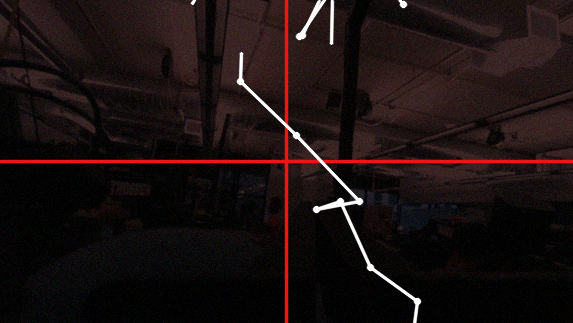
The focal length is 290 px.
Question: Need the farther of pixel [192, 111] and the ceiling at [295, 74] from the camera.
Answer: Pixel [192, 111]

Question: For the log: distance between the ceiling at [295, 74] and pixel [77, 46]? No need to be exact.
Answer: 2.7 meters

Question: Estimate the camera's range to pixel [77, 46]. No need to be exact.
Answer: 3.5 meters

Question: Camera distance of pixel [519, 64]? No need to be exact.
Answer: 2.4 meters

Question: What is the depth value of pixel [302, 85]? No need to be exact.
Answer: 3.8 meters

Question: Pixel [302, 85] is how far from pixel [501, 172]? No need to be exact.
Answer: 4.0 meters

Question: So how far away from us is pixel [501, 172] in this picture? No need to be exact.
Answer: 5.1 meters

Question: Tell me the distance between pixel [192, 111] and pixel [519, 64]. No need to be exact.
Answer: 3.8 meters

